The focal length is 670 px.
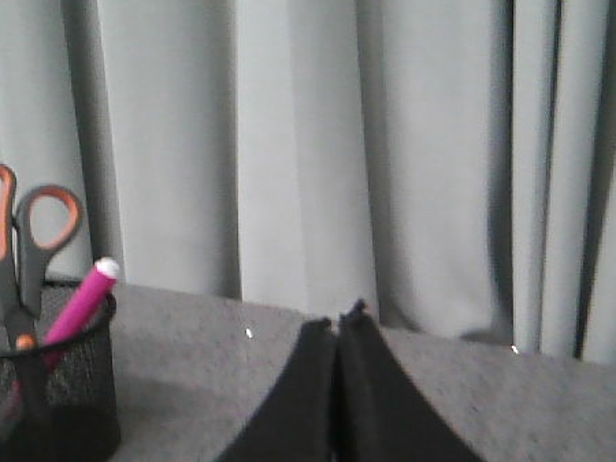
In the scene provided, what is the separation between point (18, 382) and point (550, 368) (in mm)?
377

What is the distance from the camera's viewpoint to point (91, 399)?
1.340 feet

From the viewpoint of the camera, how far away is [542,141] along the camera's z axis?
501 mm

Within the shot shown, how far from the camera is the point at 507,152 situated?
537mm

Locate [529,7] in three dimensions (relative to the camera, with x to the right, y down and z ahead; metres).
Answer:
(0.159, -0.161, 0.467)

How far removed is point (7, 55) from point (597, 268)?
0.526m

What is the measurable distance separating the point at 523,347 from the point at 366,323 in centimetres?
48.8

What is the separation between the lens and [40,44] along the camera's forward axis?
1.932 ft

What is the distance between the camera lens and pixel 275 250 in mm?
596

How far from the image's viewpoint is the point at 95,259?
0.684m

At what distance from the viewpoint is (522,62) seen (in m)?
0.482

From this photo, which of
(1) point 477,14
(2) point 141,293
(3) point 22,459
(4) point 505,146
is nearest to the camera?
(3) point 22,459

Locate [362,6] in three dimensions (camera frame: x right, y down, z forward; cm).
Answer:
(4.3, -18.0, 52.4)

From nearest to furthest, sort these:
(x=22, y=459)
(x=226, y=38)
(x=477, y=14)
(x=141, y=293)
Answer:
(x=22, y=459), (x=477, y=14), (x=226, y=38), (x=141, y=293)

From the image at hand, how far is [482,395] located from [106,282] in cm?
27.7

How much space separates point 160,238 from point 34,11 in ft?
0.735

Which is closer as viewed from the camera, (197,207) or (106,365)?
(106,365)

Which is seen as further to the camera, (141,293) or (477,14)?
(141,293)

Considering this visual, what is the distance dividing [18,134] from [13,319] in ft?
0.873

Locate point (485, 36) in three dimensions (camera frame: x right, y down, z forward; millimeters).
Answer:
(135, -149, 498)

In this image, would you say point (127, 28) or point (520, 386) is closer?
point (520, 386)

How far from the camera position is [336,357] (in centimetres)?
9.7

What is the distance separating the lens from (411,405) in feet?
0.275
